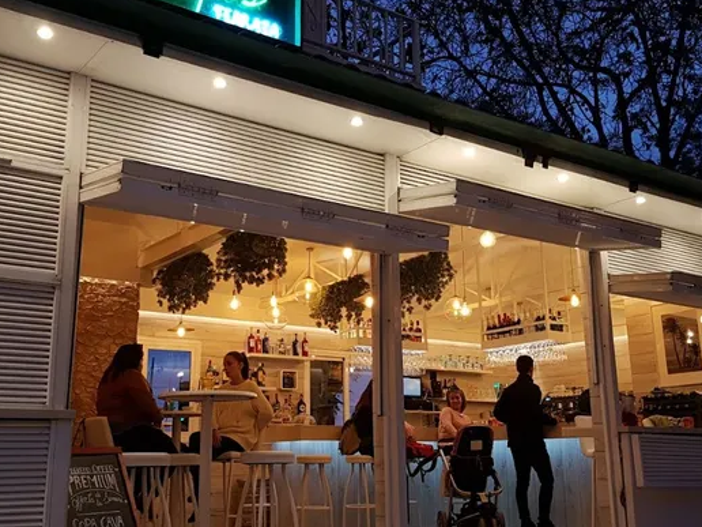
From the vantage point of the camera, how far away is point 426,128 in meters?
5.56

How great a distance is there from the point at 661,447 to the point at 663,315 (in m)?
3.75

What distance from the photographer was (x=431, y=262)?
8.32 metres

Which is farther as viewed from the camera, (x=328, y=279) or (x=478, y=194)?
(x=328, y=279)

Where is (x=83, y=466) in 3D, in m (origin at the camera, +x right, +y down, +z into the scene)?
(-1.56, 1.19, 5.11)

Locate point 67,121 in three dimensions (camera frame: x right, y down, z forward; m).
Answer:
(-1.53, -0.77, 4.70)

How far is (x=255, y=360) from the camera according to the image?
40.0 feet

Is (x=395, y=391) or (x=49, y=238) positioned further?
(x=395, y=391)

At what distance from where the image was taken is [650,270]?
7.75 metres

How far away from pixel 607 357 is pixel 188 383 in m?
6.46

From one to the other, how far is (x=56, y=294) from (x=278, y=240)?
2.66 metres

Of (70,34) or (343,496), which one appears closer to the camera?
(70,34)

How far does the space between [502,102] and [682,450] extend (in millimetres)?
15914

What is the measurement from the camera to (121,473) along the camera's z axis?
527 cm

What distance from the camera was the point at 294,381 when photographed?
500 inches

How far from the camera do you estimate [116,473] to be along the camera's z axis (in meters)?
5.25

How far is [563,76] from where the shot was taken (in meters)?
22.1

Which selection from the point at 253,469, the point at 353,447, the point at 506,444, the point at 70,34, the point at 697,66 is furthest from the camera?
the point at 697,66

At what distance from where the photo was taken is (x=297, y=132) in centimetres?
562

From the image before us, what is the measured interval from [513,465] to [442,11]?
14185mm

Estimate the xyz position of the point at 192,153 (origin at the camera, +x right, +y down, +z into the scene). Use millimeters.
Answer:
(-937, -652, 5140)

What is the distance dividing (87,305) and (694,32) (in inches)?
727

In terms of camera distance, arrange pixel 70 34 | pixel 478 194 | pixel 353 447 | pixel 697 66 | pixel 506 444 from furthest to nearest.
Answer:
pixel 697 66, pixel 506 444, pixel 353 447, pixel 478 194, pixel 70 34
